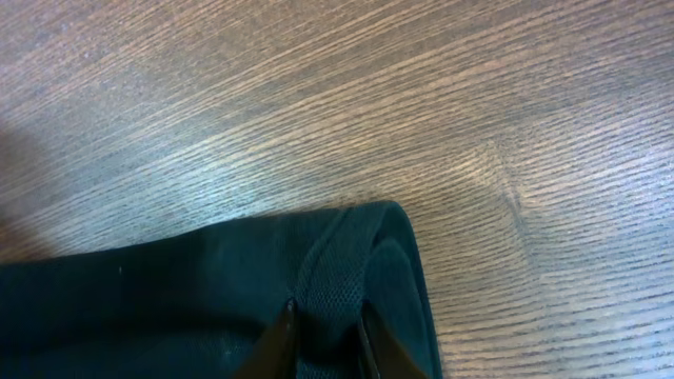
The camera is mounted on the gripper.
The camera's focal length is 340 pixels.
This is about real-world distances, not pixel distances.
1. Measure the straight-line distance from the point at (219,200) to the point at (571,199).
0.152 meters.
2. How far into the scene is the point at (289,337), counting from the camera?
0.069 meters.
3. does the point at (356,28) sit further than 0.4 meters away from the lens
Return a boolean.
False
